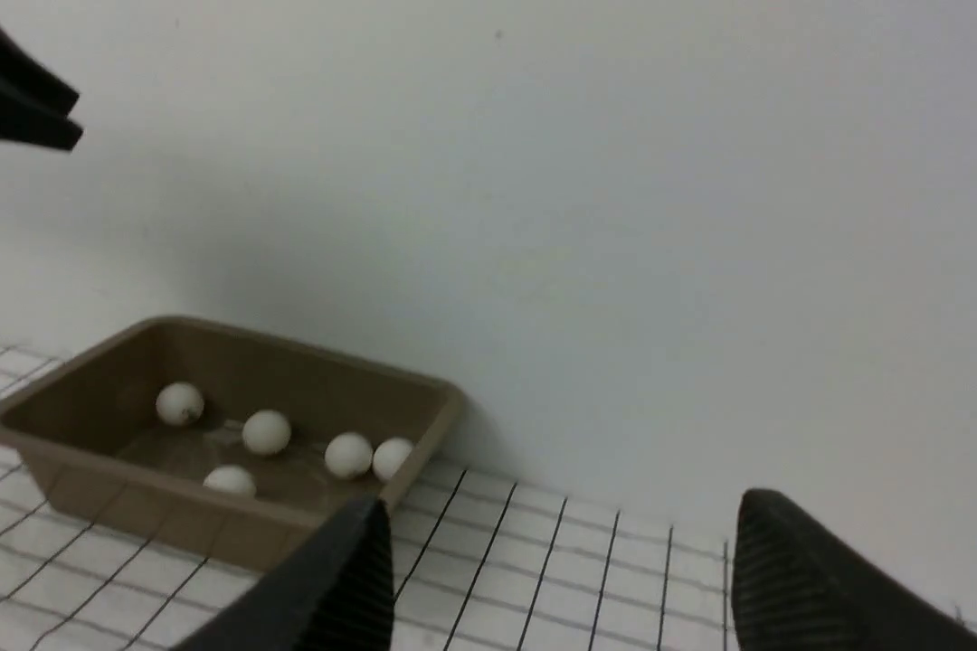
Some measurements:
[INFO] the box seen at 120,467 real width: 0.154 m
